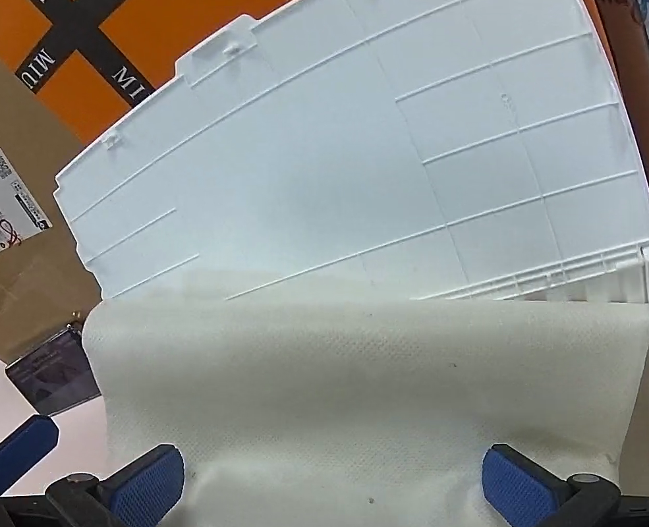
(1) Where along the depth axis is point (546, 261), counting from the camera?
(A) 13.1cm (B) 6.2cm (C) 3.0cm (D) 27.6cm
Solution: A
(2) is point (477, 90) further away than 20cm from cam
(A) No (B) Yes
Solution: A
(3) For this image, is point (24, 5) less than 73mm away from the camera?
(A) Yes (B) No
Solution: B
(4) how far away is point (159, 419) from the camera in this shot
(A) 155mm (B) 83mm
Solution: A
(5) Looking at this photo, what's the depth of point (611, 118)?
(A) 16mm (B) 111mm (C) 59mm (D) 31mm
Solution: B
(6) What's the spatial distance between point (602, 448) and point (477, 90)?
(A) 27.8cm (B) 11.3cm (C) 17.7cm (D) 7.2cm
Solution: B
